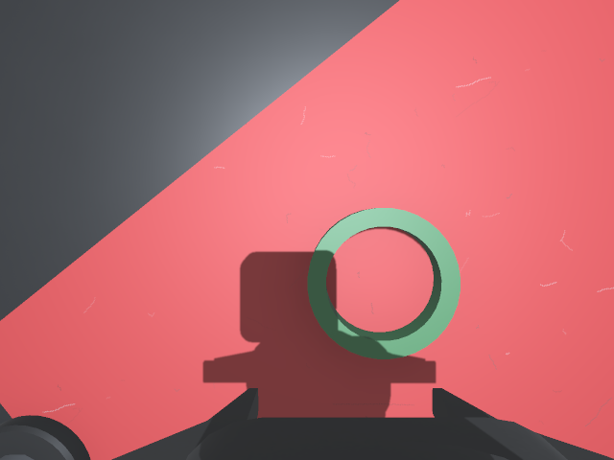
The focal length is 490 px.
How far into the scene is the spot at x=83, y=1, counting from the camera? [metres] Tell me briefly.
0.350 metres or so.
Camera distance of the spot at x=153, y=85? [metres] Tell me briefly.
Estimated at 0.351 metres.
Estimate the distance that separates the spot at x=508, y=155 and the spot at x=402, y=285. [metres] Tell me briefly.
Looks like 0.117 metres.
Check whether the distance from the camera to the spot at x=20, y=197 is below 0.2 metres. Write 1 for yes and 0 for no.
0
